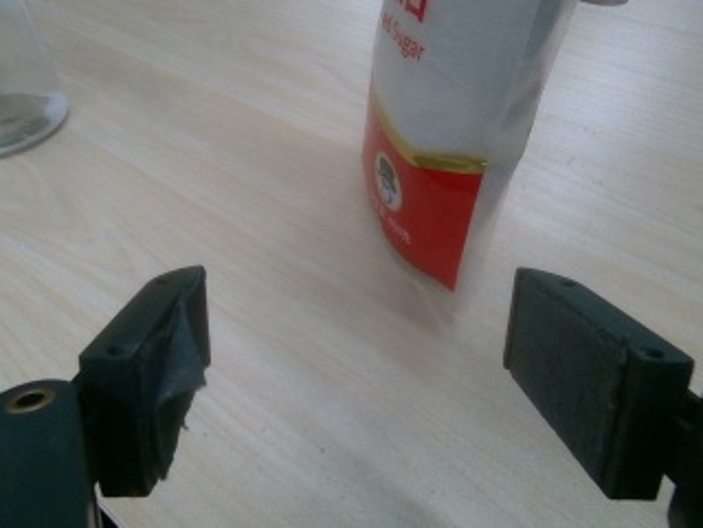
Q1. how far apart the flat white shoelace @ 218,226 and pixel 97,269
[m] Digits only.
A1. No flat white shoelace in this image

